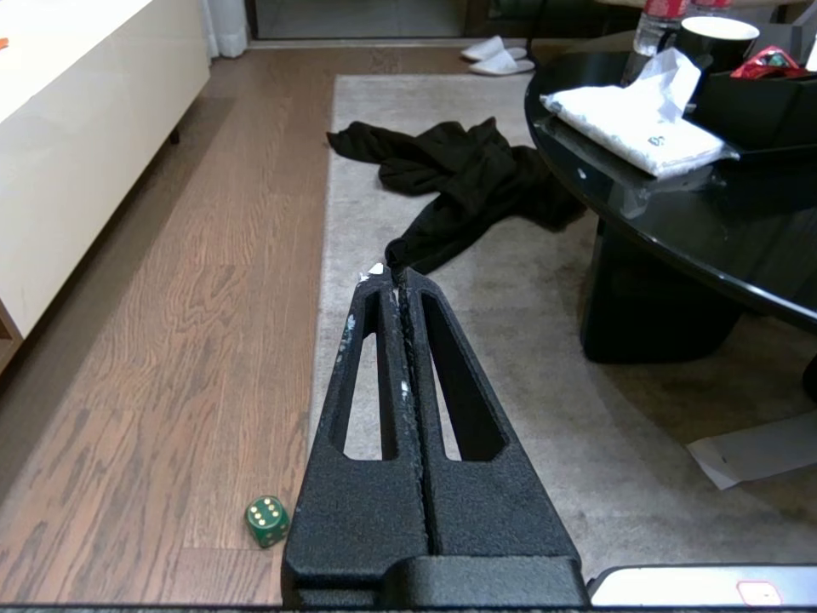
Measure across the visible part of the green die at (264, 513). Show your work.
True size: about 6.2 cm
Edges: (257, 499), (278, 541)
Size in pixels = sqrt((278 - 257)^2 + (541 - 499)^2) = 47 px
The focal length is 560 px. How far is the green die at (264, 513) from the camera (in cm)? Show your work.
Depth = focal length * true size / size in pixels = 560 * 6.2 / 47 = 73.9 cm
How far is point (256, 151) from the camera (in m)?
1.570
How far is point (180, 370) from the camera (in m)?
0.984
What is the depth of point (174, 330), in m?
1.056
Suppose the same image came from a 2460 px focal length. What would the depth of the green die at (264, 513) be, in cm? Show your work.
Depth = focal length * true size / size in pixels = 2460 * 6.2 / 47 = 324.5 cm
